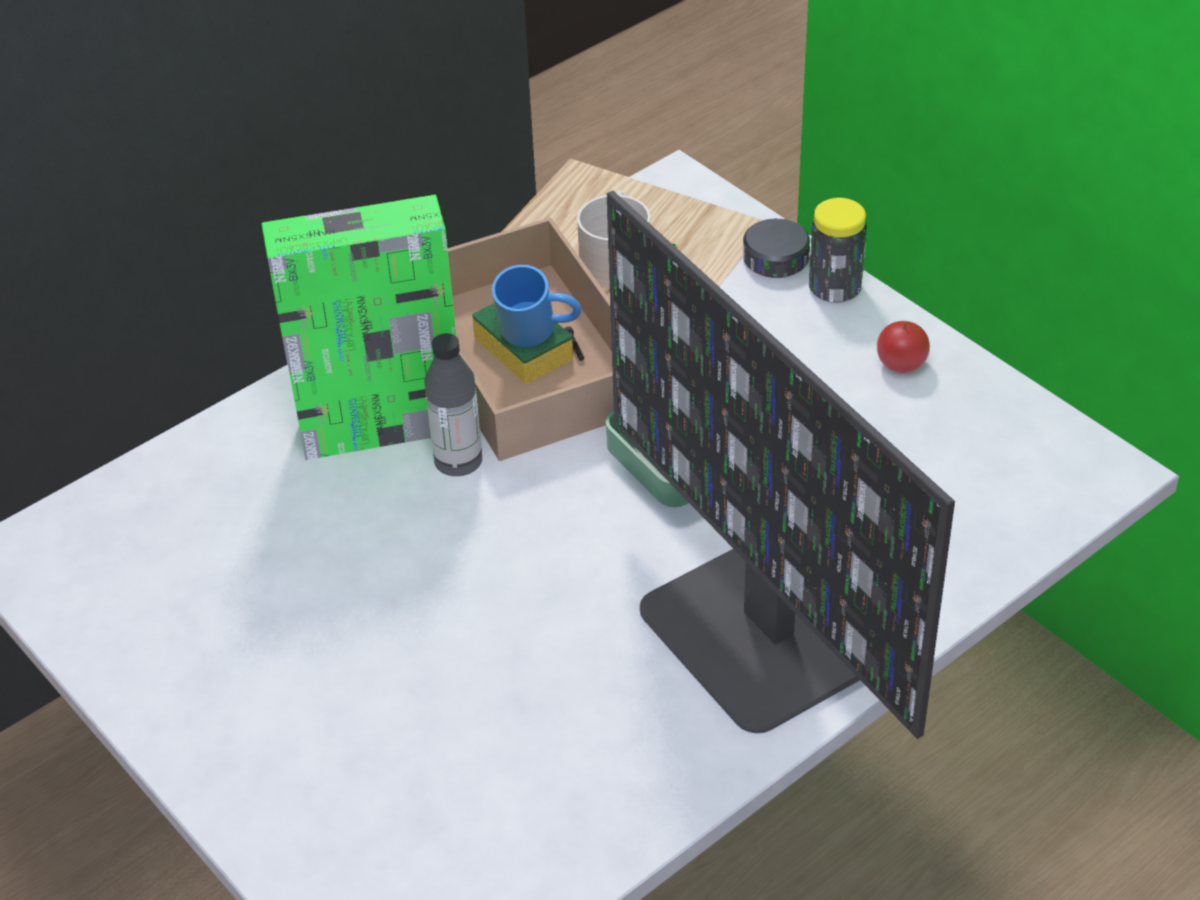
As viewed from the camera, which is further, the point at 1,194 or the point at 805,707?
the point at 1,194

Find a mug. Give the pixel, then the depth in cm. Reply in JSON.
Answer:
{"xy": [528, 306], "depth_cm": 243.6}

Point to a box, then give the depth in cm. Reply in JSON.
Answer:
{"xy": [361, 320], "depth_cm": 222.9}

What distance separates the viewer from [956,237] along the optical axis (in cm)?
279.3

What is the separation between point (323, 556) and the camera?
88.45 inches

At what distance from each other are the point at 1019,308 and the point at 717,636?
863 millimetres

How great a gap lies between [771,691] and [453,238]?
1213 mm

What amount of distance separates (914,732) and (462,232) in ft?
4.620

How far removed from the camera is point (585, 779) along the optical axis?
202.2 cm

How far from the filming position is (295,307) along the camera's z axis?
2.196 m

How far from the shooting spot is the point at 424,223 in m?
2.175

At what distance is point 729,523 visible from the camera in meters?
2.073

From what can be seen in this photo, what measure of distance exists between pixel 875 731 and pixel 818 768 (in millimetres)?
108

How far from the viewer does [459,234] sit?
3.081 metres

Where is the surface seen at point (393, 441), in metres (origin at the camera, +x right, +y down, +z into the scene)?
(-0.240, -0.010, 2.365)

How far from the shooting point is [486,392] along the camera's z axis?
7.946ft

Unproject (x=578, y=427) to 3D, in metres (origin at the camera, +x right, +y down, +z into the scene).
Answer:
(-0.025, -0.026, 2.363)

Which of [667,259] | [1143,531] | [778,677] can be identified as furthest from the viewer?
[1143,531]

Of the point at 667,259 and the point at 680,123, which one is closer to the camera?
the point at 667,259
